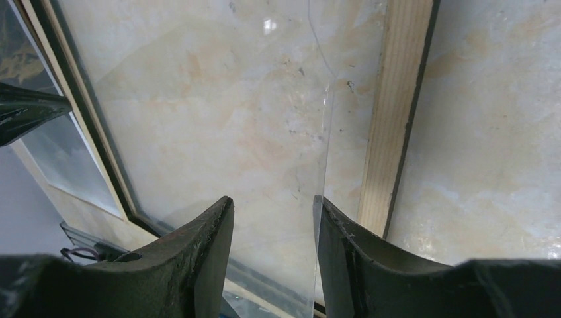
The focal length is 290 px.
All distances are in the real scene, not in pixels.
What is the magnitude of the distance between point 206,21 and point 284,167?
11.0cm

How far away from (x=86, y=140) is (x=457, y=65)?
409 millimetres

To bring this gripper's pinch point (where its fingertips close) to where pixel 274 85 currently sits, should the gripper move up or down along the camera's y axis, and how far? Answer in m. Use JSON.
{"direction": "up", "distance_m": 0.068}

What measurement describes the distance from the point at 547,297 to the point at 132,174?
0.391 metres

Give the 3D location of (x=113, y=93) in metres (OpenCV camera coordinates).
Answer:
(-0.170, -0.068, 0.287)

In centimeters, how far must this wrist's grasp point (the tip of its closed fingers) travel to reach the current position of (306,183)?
6.1

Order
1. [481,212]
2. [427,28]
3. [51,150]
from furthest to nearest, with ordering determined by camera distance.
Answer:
[51,150]
[481,212]
[427,28]

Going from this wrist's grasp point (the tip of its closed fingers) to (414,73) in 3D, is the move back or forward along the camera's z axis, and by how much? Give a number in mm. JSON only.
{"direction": "back", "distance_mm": 31}

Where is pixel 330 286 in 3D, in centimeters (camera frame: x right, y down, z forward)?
(1.8, 4.6, 10.6)

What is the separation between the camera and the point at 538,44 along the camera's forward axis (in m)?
0.107

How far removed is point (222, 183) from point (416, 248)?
0.540 ft

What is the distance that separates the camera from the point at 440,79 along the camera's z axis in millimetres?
130

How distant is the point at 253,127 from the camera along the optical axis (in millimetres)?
207

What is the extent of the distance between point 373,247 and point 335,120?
0.099 m

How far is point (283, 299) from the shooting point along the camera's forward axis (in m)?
0.306

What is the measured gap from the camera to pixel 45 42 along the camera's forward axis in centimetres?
29.2

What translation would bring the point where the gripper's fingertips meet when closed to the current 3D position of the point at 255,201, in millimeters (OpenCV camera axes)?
(-18, 15, 99)

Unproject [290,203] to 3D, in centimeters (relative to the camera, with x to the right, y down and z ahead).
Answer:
(0.7, 3.3, 22.5)

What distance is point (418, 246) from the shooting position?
0.595ft

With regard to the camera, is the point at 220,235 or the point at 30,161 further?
the point at 30,161

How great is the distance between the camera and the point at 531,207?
0.135 meters

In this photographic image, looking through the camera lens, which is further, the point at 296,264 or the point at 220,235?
the point at 296,264

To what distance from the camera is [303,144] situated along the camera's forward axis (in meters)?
0.190

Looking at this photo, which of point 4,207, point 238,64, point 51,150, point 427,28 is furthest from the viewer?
point 4,207

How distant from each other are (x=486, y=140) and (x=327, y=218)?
86 millimetres

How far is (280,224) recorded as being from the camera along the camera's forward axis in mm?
245

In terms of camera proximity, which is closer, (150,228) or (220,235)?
(220,235)
